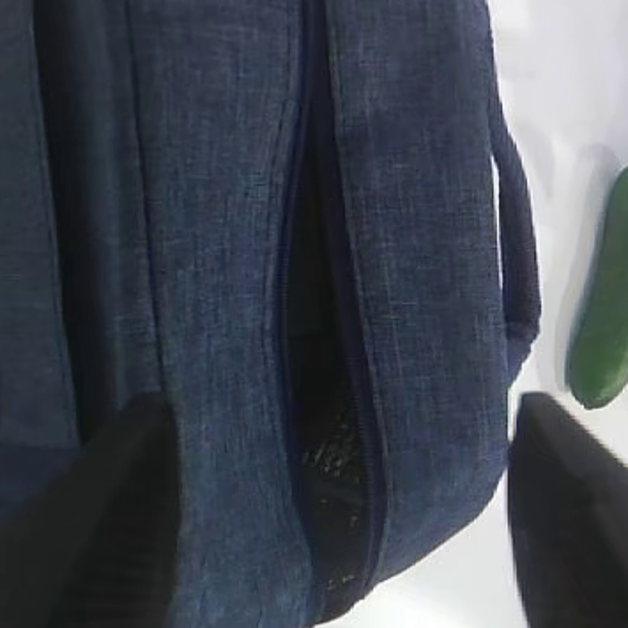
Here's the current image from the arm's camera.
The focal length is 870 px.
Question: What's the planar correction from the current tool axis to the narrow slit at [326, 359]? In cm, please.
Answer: 0.4 cm to the left, 4.3 cm down

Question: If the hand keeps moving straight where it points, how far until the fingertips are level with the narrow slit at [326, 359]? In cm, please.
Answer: 10.1 cm

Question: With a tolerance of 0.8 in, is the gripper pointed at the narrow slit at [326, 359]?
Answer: no

